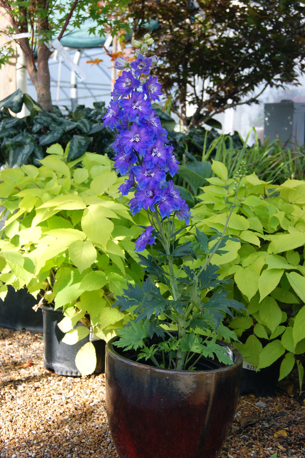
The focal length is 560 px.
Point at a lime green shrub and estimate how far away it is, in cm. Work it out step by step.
Location: (261, 263)
Edges: (220, 162), (285, 375)
Apparent size = √((285 − 220)² + (375 − 162)²) = 223 px
True size ≈ 68.9 cm
Distance from the camera = focal length × true size ÷ apparent size = 560 × 68.9 ÷ 223 = 173.0 cm
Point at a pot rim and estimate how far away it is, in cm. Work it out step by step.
Location: (173, 371)
Edges: (106, 352), (241, 363)
Apparent size = √((241 − 106)² + (363 − 352)²) = 135 px
True size ≈ 34.3 cm
Distance from the camera = focal length × true size ÷ apparent size = 560 × 34.3 ÷ 135 = 142.3 cm
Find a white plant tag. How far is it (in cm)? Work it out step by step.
Location: (68, 59)
Edges: (53, 39), (84, 79)
Apparent size = √((84 − 53)² + (79 − 39)²) = 51 px
True size ≈ 23.6 cm
Distance from the camera = focal length × true size ÷ apparent size = 560 × 23.6 ÷ 51 = 259.1 cm
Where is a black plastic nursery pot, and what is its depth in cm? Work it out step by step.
Location: (65, 351)
Edges: (41, 306), (95, 373)
Apparent size = √((95 − 41)² + (373 − 306)²) = 86 px
True size ≈ 30.0 cm
Distance from the camera = focal length × true size ÷ apparent size = 560 × 30.0 ÷ 86 = 195.3 cm
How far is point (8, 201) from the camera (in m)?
1.95
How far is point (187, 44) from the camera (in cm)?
359.3
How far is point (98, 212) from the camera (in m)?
1.66
